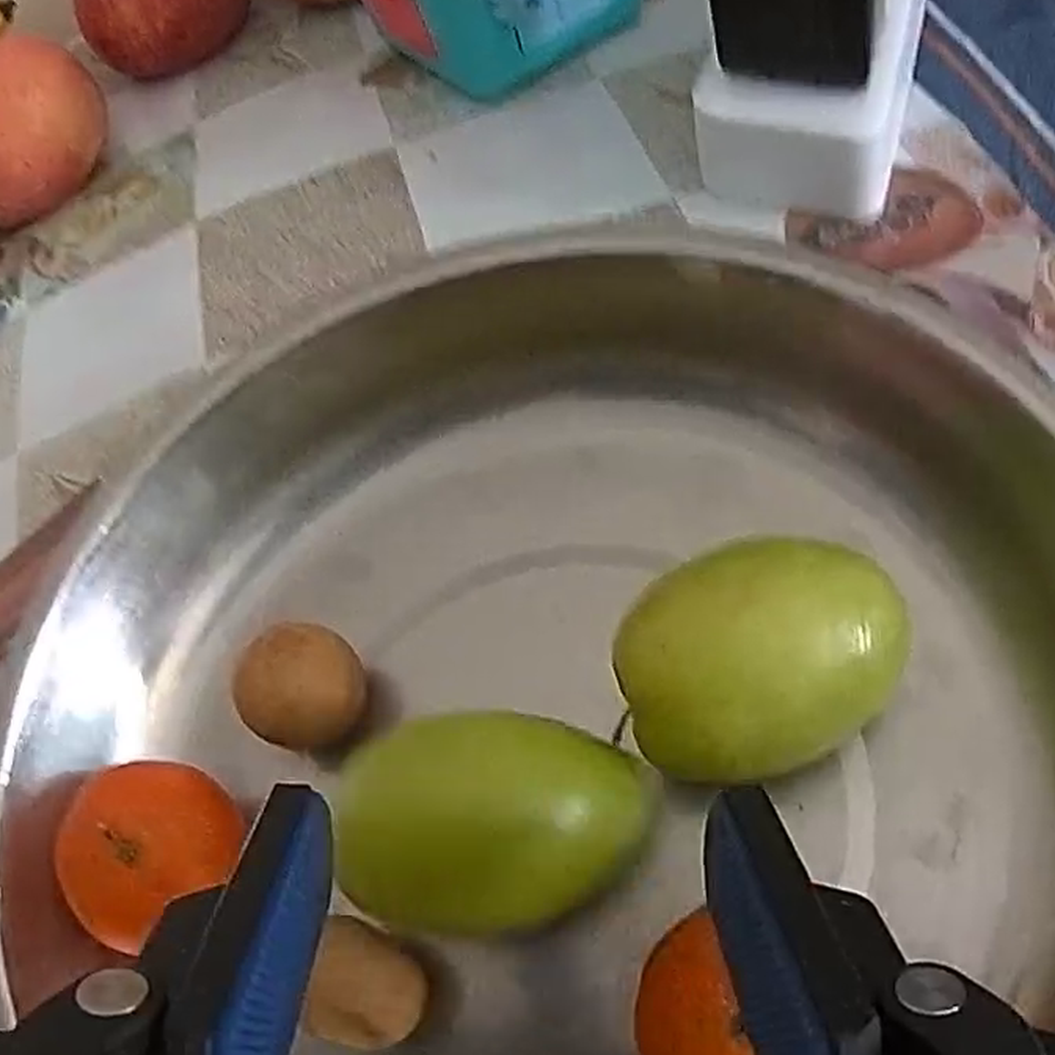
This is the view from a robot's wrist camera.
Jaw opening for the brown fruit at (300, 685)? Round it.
Around 1 inch
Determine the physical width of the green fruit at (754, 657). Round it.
Around 2 inches
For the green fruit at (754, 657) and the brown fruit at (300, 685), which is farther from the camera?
The brown fruit
